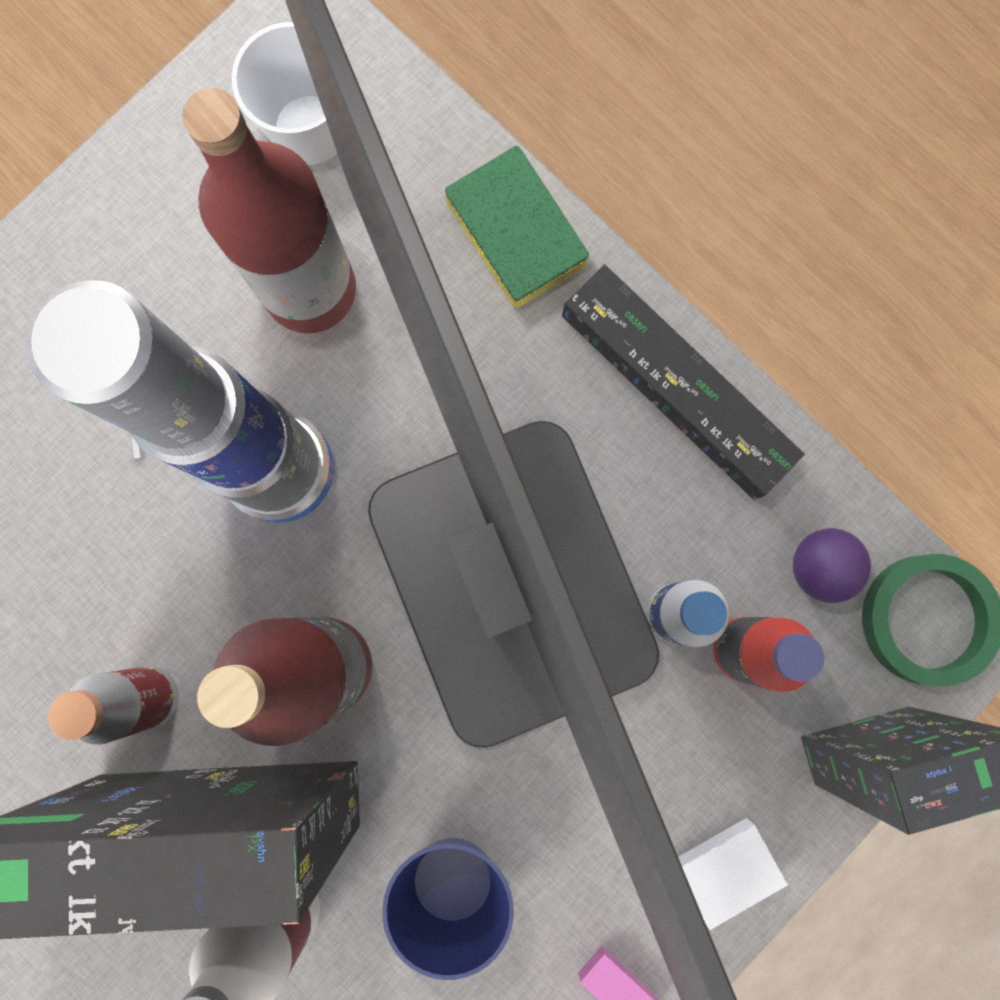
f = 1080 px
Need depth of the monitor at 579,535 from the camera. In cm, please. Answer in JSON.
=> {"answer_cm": 83.5}
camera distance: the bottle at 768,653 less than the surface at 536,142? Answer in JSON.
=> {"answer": true}
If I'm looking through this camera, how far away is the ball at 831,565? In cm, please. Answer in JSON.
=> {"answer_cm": 78.8}
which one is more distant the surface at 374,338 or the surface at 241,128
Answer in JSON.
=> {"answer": "surface at 374,338"}
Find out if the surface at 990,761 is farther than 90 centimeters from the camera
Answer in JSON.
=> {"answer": false}
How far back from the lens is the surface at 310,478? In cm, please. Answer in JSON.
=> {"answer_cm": 78.8}
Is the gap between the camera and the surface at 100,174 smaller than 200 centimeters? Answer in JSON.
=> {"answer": true}
